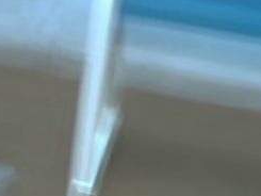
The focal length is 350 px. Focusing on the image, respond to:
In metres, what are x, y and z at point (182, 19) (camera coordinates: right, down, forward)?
(0.049, -0.074, 0.338)

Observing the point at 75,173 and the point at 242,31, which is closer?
the point at 242,31

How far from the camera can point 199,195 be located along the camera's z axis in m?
0.449

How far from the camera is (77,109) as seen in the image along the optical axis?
569 mm

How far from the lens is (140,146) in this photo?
0.513 metres

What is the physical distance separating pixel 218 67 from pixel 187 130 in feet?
0.575

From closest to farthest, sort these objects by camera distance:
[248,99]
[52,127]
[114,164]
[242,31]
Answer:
[242,31] < [114,164] < [52,127] < [248,99]

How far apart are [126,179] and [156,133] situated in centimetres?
10.9

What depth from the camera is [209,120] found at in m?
0.584

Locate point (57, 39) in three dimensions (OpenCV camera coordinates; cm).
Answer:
(-14.7, -11.5, 69.1)

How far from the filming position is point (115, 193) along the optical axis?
43.4 cm

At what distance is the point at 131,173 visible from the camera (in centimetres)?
46.7

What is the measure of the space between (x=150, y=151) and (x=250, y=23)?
0.798 feet

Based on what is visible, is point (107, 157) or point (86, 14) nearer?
point (107, 157)

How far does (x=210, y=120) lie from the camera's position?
0.585 meters

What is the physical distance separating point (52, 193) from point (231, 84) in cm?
41.7

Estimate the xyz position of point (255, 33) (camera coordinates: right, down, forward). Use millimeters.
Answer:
(115, -59, 331)

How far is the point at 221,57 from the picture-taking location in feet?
2.172

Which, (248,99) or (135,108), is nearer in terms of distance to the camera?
(135,108)

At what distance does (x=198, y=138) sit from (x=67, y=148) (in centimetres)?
20.2

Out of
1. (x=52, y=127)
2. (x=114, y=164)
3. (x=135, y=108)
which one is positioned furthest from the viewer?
(x=135, y=108)

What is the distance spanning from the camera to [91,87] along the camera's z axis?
37.2 cm

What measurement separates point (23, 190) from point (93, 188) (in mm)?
86
